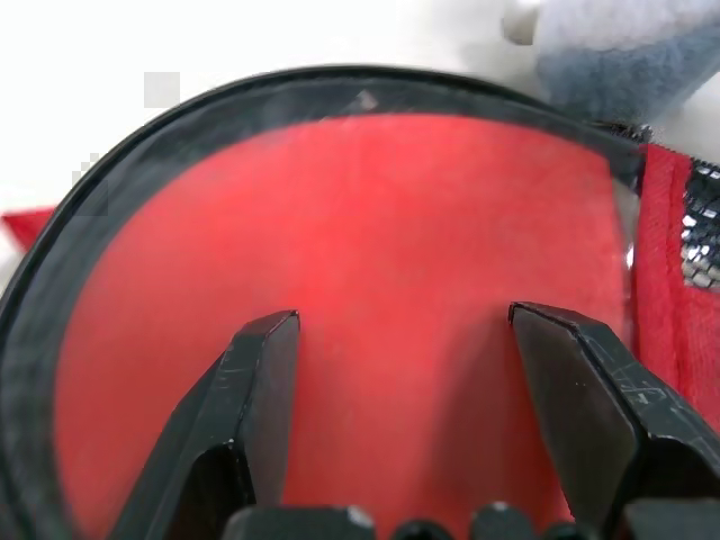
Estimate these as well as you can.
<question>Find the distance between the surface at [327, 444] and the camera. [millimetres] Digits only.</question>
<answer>94</answer>
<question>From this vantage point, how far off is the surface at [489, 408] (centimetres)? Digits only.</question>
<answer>9.8</answer>
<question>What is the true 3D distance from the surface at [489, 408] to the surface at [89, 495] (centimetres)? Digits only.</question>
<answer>8.4</answer>
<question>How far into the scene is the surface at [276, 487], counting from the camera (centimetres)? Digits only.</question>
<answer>7.3</answer>
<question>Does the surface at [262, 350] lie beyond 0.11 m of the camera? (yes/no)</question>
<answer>no</answer>
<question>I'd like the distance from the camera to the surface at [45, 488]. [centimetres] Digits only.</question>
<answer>8.6</answer>
